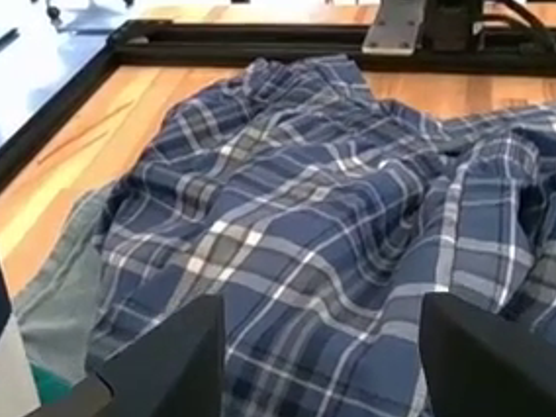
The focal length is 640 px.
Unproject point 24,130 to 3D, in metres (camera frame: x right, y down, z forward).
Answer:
(-0.252, -0.078, 0.619)

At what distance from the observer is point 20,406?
0.235 meters

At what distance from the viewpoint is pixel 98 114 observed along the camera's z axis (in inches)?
26.63

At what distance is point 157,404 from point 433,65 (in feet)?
2.158

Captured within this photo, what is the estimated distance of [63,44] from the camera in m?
3.177

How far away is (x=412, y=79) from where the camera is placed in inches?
26.75

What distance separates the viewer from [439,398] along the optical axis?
9.5 cm

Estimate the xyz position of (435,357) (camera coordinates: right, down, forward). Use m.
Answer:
(0.024, 0.023, 0.097)

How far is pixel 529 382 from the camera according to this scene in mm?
71

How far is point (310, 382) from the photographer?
277mm

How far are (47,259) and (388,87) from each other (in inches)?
15.19

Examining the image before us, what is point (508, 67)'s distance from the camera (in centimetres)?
66.3

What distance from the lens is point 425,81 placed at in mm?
672

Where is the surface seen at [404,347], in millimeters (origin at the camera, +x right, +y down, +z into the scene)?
(54, 60, 274)

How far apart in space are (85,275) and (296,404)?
0.223 meters
